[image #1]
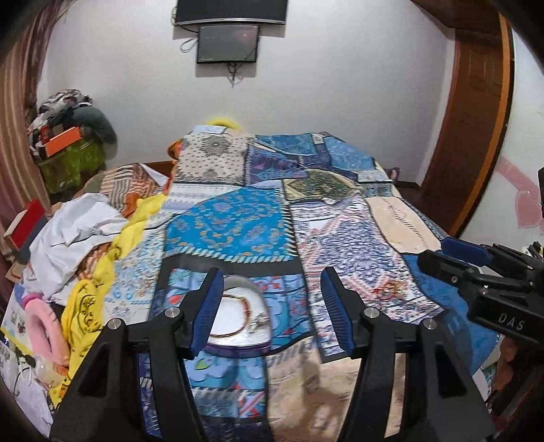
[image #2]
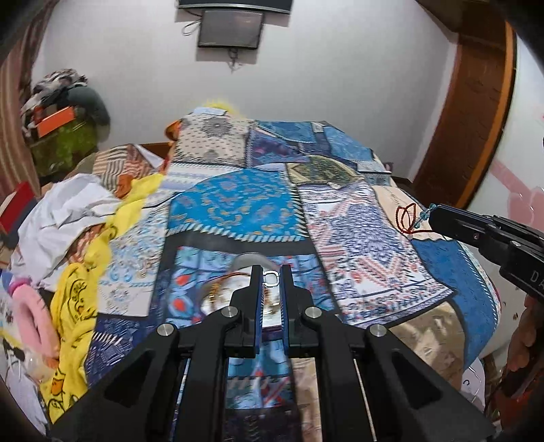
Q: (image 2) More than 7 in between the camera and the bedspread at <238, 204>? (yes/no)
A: yes
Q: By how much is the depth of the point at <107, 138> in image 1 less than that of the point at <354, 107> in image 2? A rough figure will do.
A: 12 in
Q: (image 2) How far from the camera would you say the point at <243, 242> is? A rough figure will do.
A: 12 in
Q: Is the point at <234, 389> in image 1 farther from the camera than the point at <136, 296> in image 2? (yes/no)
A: no
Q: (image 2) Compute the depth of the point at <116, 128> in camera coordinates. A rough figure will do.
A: 46 in
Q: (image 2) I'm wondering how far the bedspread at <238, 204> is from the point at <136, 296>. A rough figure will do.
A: 9 in
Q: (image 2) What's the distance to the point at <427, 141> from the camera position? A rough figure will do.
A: 66 in
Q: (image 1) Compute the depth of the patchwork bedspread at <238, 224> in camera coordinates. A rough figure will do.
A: 14 in
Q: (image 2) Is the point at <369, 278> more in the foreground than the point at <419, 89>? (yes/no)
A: yes
